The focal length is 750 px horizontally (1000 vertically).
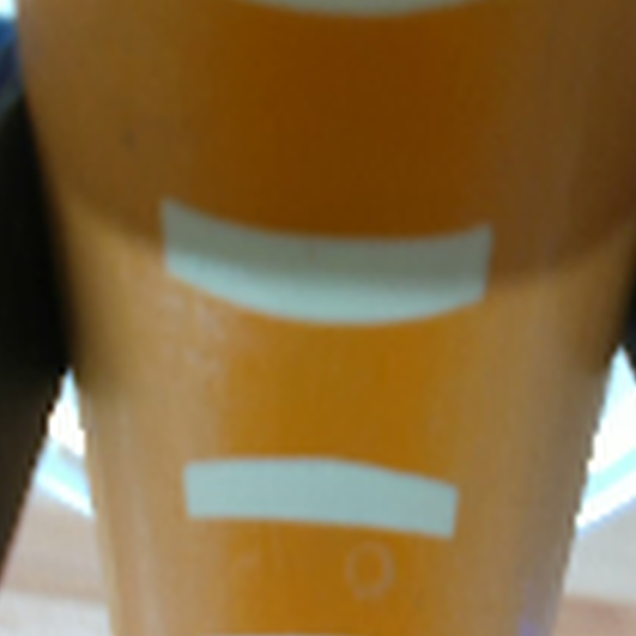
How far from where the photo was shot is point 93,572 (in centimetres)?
24.1

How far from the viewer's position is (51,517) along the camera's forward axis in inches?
9.13

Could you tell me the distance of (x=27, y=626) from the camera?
0.255 metres

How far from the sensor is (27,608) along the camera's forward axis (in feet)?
0.825

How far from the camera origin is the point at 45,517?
0.232 m

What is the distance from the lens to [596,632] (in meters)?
0.235

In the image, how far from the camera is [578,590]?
227mm

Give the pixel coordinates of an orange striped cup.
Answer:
[336, 348]
